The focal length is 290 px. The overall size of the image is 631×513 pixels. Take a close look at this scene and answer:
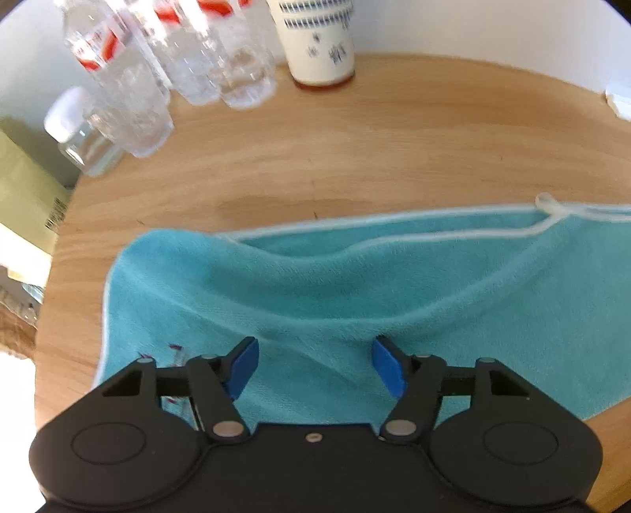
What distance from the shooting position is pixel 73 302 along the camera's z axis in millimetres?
220

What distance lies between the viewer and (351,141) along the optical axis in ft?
0.738

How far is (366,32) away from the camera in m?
0.242

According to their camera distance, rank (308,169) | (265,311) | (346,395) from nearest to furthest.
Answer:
(346,395) → (265,311) → (308,169)

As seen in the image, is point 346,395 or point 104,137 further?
point 104,137

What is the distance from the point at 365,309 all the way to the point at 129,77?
0.315m

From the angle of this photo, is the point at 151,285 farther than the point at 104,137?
No

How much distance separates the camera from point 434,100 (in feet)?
0.752

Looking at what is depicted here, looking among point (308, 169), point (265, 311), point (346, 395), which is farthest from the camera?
point (308, 169)

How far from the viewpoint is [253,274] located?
0.188 metres

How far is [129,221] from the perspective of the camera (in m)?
0.239

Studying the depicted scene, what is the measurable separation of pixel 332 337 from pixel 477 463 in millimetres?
124

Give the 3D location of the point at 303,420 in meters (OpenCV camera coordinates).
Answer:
(-0.007, 0.090, 0.156)

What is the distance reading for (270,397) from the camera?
0.537 ft

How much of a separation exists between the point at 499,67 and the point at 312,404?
396 millimetres

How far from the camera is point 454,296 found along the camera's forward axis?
0.537ft

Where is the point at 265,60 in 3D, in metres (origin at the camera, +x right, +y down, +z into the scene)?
(-0.047, -0.197, 0.230)

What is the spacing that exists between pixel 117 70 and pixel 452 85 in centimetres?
35.7

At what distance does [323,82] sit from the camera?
0.242 metres

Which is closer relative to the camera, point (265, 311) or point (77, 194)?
point (265, 311)

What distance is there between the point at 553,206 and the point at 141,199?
0.363 m

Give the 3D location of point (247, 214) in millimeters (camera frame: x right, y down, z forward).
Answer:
(-50, -38, 215)

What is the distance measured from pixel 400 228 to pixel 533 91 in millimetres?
262
